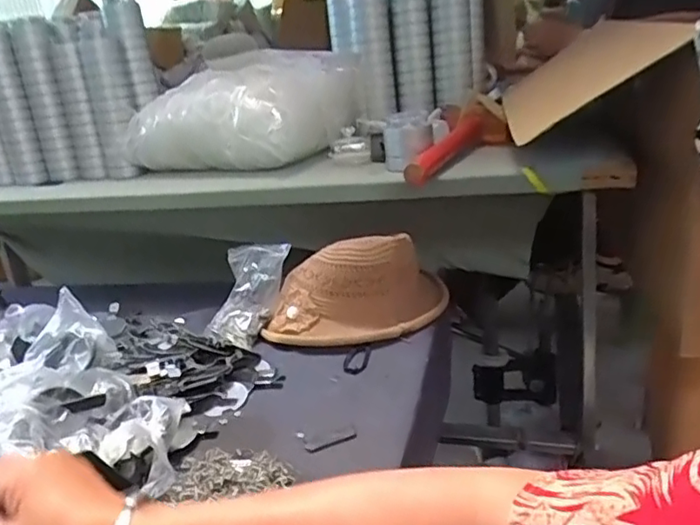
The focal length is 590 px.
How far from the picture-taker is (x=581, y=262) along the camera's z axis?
1382mm

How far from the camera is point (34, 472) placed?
13.76 inches

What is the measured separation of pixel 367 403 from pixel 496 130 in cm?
46.1

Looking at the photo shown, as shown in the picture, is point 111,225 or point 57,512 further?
point 111,225

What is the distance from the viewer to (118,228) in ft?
3.414

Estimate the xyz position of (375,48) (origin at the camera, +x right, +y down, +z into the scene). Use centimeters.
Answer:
(4.1, -34.6, 95.1)

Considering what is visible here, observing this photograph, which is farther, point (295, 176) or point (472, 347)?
point (472, 347)

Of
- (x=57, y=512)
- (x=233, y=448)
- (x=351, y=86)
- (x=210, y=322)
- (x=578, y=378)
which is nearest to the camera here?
(x=57, y=512)

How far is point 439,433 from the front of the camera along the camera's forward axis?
3.486ft

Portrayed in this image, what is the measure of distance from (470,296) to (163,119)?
3.215 ft

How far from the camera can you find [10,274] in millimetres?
1196

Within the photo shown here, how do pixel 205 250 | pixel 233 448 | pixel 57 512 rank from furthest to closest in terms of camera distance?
pixel 205 250 → pixel 233 448 → pixel 57 512

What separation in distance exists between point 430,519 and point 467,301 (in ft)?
4.383

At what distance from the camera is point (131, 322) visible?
0.882 metres

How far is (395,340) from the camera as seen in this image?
0.742 m

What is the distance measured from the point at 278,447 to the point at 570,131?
18.47 inches

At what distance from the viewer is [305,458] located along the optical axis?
0.557 meters

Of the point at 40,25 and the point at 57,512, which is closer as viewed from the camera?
the point at 57,512

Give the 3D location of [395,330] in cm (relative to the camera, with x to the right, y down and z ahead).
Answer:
(5.7, 8.6, 74.3)

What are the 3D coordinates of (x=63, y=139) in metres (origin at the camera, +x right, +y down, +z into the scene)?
(-0.505, -0.217, 1.026)

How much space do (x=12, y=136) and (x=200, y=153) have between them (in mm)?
386

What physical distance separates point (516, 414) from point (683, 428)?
0.973 ft

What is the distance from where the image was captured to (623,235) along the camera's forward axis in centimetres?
124.0
